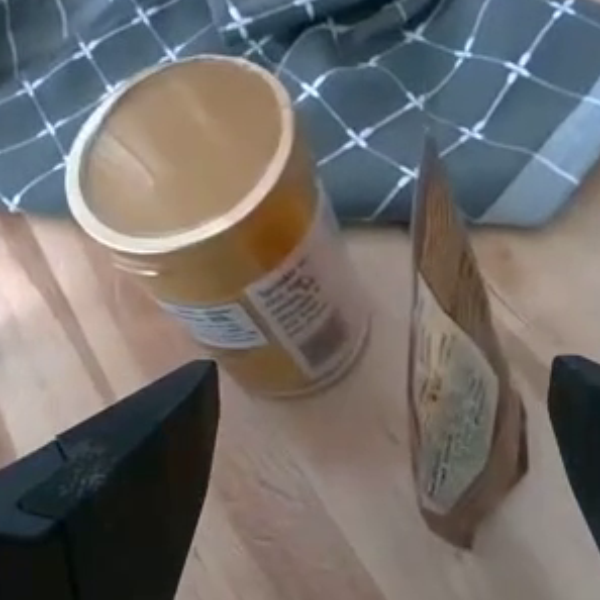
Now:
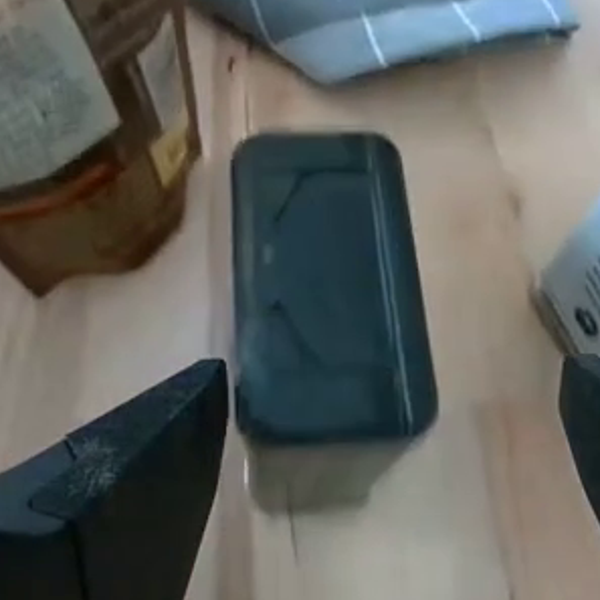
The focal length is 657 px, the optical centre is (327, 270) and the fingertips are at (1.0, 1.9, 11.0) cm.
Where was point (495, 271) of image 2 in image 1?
out of view
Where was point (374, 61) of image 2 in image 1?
[570, 184]
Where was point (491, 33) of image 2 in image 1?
out of view
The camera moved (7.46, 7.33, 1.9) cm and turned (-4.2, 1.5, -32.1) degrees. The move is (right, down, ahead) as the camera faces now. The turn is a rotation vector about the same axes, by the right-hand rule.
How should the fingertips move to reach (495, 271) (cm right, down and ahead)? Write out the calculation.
Same point in image 1: out of view, so can't triangulate
Estimated depth: about 20.7 cm
Right of the camera = (x - centre x) * depth / focal length = (495 - 327) * 20.7 / 657 = 5.3 cm
Down from the camera = (y - centre y) * depth / focal length = (271 - 270) * 20.7 / 657 = 0.0 cm
From the fingertips = (right, down, depth) - fingertips = (5.3, 0.0, 20.7) - (1.0, 1.9, 11.0) = (4.3, -1.9, 9.7) cm
If I closed now, would that point be between the fingertips? no
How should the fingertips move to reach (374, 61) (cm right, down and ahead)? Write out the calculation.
Same point in image 1: (570, 184)
Lens distortion: small
Corrected for the turn = (570, 184) rotated by (4.2, -1.5, 32.1) degrees = (574, 276)
Shift in y = 276 - 61 = 215 px
Pixels from centre = 276 - 270 = 6 px
Depth = (focal length * move down - pixels from centre * move ahead) / shift = (657 * 7.33 - 6 * 1.9) / 215 = (4815.81 - 11.4) / 215 = 4804.41 / 215 = 22.3 cm
Right of the camera = (x - centre x) * depth / focal length = (374 - 327) * 22.3 / 657 = 1.6 cm
Down from the camera = (y - centre y) * depth / focal length = (61 - 270) * 22.3 / 657 = -7.1 cm
From the fingertips = (right, down, depth) - fingertips = (1.6, -7.1, 22.3) - (1.0, 1.9, 11.0) = (0.6, -9.0, 11.3) cm
If I closed now, would that point be between the fingertips? no
